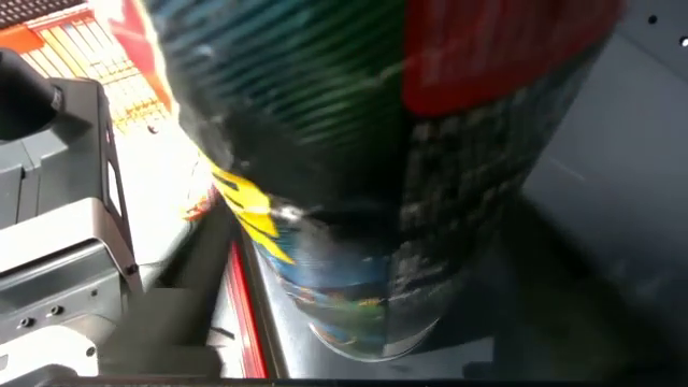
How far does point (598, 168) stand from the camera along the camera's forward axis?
0.21 m

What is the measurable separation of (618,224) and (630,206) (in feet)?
0.05

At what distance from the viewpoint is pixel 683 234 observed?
186 mm

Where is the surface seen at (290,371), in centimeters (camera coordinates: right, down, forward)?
(-2.5, 8.7, 17.1)

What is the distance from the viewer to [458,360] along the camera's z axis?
160mm

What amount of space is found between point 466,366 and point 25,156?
0.45 meters

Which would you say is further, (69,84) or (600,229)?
(69,84)

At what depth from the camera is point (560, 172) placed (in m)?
0.21

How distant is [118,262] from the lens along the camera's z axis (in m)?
0.33

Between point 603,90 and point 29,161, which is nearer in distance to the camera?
point 603,90

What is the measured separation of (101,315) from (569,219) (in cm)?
36.5

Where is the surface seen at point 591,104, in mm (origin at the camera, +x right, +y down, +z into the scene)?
(170, -60, 238)

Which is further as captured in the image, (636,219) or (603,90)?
(603,90)

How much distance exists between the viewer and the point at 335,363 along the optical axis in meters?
0.16

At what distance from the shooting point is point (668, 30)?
23.1 cm

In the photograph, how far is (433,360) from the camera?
0.16 metres

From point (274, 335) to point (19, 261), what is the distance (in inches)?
10.46

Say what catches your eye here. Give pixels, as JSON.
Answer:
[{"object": "red edge strip", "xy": [249, 312]}]
